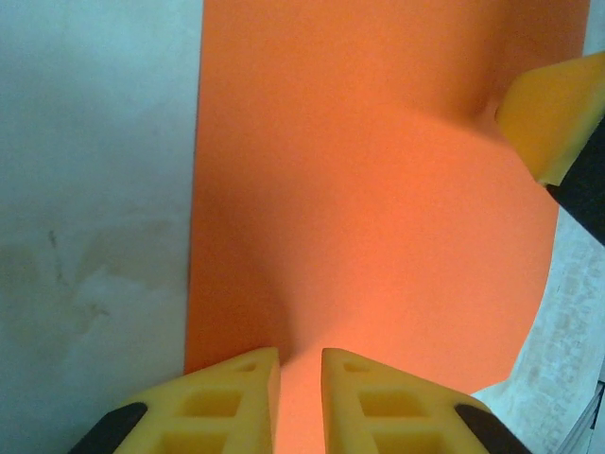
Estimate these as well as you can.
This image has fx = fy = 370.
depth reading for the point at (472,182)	0.144 meters
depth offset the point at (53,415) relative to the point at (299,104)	-0.020 meters
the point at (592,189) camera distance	0.085 meters
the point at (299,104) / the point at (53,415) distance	0.076 meters
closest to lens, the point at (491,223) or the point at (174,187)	the point at (174,187)
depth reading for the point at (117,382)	0.069 meters
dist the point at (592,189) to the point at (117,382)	0.110 meters
